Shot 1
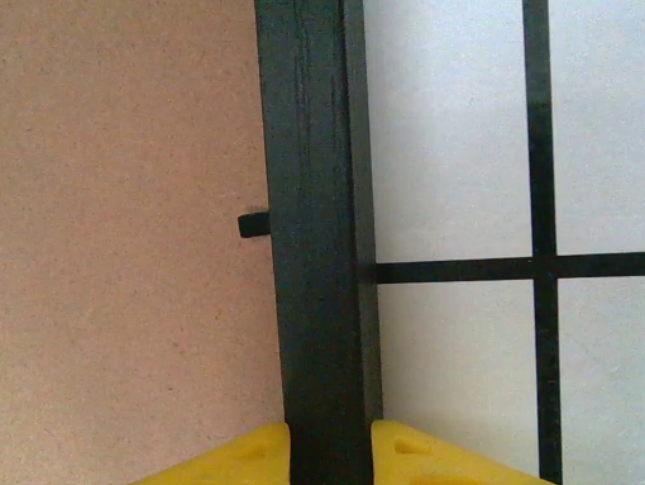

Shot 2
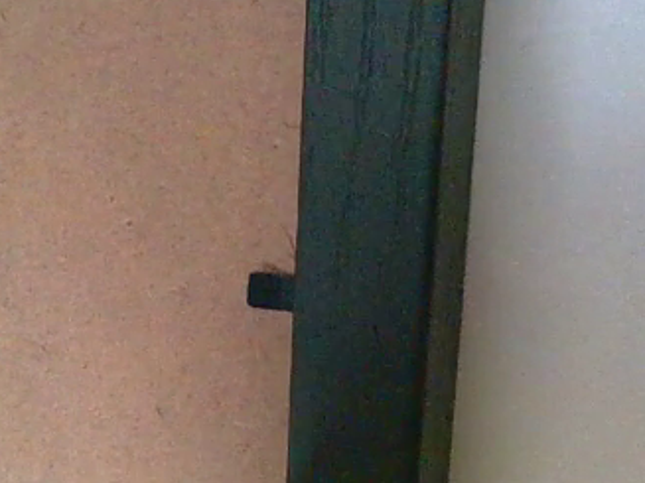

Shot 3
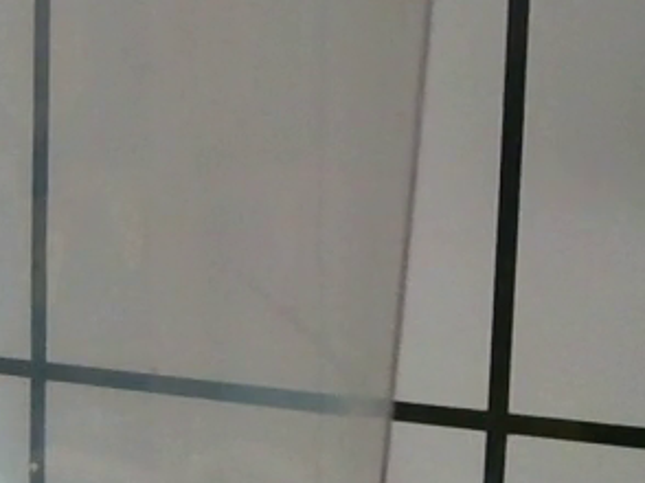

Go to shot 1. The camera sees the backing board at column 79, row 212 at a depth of 0.116m.
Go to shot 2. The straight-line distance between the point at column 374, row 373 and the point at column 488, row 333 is 0.018m.
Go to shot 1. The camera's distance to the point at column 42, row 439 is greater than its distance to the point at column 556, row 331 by 0.041m.
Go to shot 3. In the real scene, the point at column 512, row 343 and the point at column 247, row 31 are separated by 0.077m, point to point.
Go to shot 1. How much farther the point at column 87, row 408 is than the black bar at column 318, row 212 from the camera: 0.039m.
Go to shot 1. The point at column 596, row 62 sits 0.081m from the camera.
